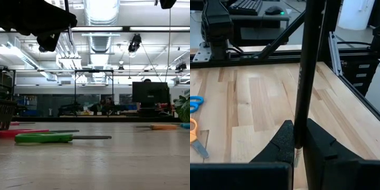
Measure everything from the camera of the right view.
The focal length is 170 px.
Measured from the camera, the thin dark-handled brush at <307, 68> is 0.074 meters away.
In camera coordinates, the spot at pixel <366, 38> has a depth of 3.412 meters.
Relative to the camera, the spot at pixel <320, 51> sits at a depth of 0.611 meters.
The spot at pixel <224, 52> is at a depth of 0.543 meters.
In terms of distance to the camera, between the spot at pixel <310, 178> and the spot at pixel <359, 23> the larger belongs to the spot at pixel <359, 23>.
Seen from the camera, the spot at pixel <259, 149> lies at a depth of 0.301 meters.
